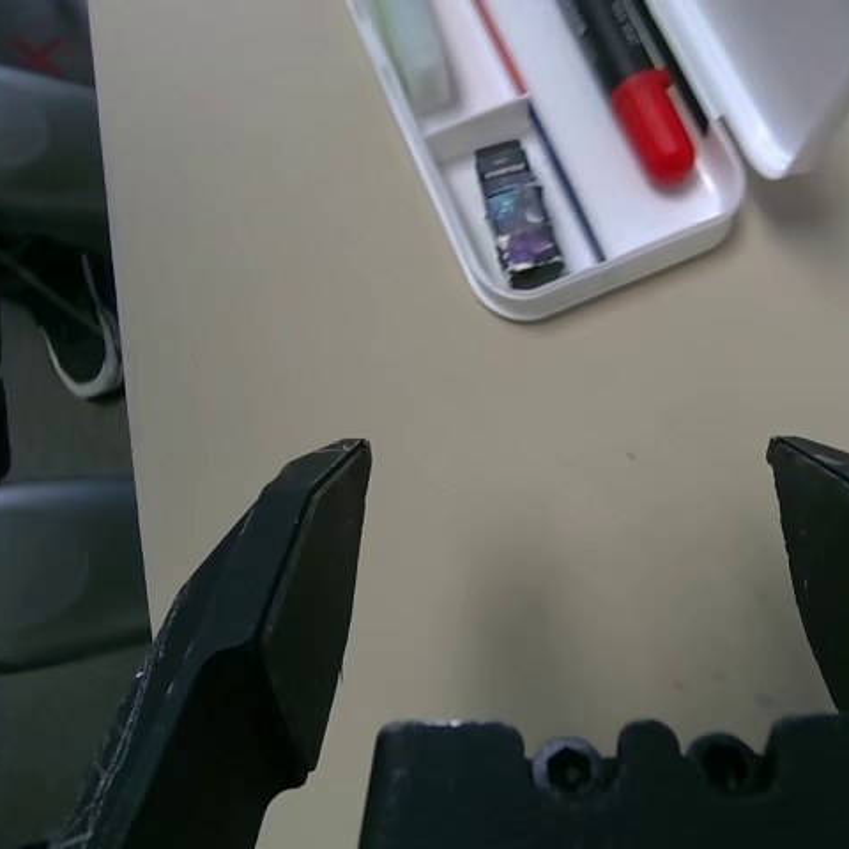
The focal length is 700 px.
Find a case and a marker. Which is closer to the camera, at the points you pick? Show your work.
Case: at (777, 69), depth ≈ 18.8 cm
Marker: at (604, 27), depth ≈ 21.9 cm
Compare the depths: 18.8 < 21.9
Closer: case
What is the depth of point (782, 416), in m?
0.21
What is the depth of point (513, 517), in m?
0.20
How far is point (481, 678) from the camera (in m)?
0.19
